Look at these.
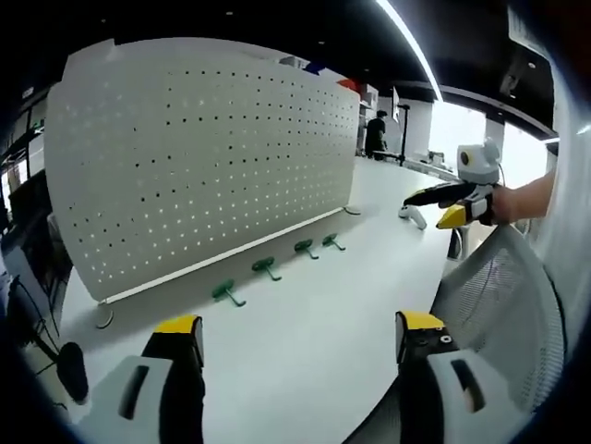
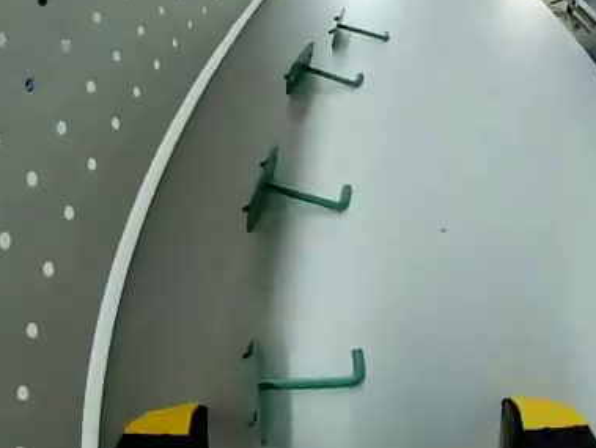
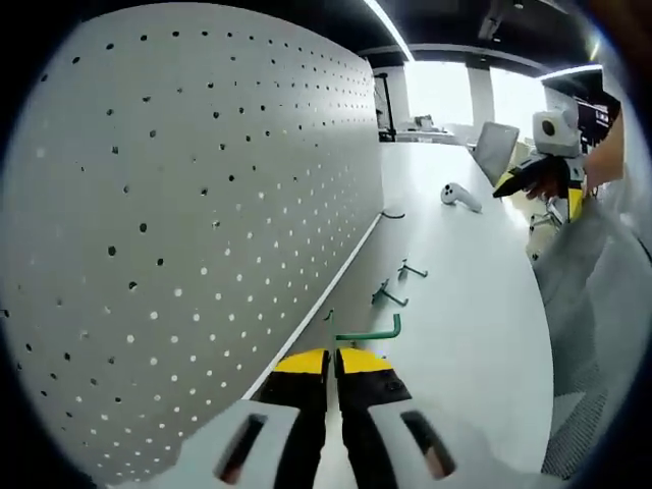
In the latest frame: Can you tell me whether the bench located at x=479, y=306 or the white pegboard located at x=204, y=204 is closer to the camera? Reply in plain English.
That would be the white pegboard.
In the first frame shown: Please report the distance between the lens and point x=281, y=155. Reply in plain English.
Estimated at 37 cm.
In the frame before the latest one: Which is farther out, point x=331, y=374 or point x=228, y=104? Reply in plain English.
Point x=228, y=104, by depth.
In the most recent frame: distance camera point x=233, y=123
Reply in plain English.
It's roughly 14 cm from the lens.
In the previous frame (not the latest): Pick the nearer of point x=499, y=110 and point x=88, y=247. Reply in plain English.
That's point x=88, y=247.
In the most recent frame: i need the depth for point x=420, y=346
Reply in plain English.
It's 22 cm away.
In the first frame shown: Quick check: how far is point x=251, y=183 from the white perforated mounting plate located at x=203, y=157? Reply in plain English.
It's about 11 cm.
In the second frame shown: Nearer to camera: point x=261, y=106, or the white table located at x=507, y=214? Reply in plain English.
The white table located at x=507, y=214.
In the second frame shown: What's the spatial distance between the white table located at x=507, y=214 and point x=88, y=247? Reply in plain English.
I'd say 20 cm.
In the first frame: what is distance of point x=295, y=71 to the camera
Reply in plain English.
That's 30 cm.
